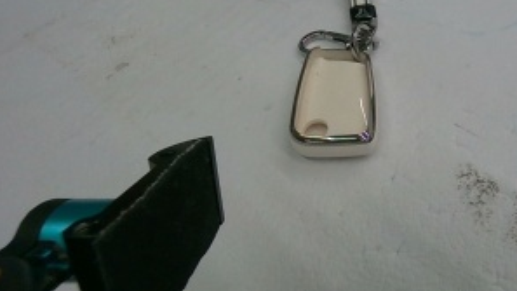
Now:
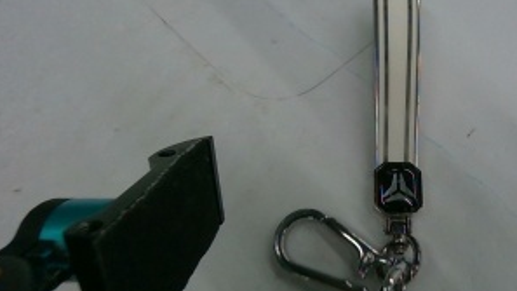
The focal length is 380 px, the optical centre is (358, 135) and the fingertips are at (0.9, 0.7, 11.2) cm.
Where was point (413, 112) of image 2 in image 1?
out of view
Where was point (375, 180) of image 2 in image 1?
[350, 11]
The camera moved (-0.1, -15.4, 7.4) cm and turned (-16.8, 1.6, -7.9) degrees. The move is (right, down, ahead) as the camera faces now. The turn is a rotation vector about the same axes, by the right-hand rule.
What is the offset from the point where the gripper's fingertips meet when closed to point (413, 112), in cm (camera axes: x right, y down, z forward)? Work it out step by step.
In image 1: out of view, so can't triangulate
Estimated depth ≈ 13.5 cm
Right of the camera = (x − centre x) × depth ÷ focal length = (413 − 358) × 13.5 ÷ 380 = 2.0 cm
Down from the camera = (y − centre y) × depth ÷ focal length = (112 − 135) × 13.5 ÷ 380 = -0.8 cm
From the fingertips = (right, down, depth) − fingertips = (2.0, -0.8, 13.5) − (0.9, 0.7, 11.2) = (1.1, -1.5, 2.3) cm
If I closed now, would that point be between the fingertips? no
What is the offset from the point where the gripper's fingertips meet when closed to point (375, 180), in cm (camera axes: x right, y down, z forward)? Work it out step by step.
In image 1: (350, 11)
Lens distortion: small
Corrected for the turn = (350, 11) rotated by (16.8, -1.6, 7.9) degrees = (366, -130)
Shift in y = -130 − 180 = -310 px
Pixels from centre = -130 − 135 = -265 px
Depth = (focal length × move down − pixels from centre × move ahead) ÷ shift = (380 × (-15.4) − (-265) × 7.4) ÷ (-310) = (-5852 − (-1961)) ÷ (-310) = -3891 ÷ (-310) = 12.6 cm
Right of the camera = (x − centre x) × depth ÷ focal length = (375 − 358) × 12.6 ÷ 380 = 0.6 cm
Down from the camera = (y − centre y) × depth ÷ focal length = (180 − 135) × 12.6 ÷ 380 = 1.5 cm
From the fingertips = (right, down, depth) − fingertips = (0.6, 1.5, 12.6) − (0.9, 0.7, 11.2) = (-0.3, 0.8, 1.4) cm
If I closed now, would that point be between the fingertips? maybe
